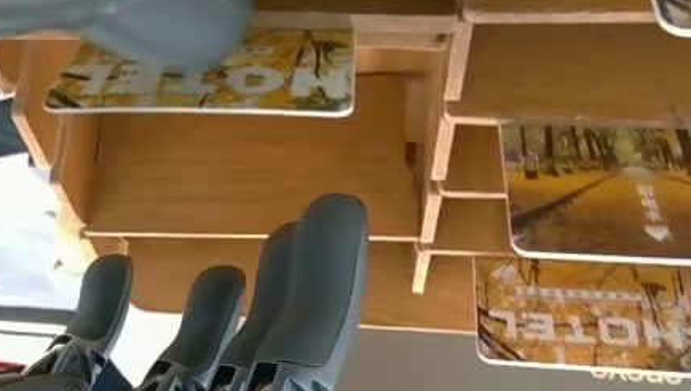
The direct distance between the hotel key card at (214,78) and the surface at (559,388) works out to 38.9 cm.
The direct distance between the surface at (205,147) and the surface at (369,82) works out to 5.8 cm.
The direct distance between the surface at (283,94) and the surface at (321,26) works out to 2.9 cm.
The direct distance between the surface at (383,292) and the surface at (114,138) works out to 10.7 cm.
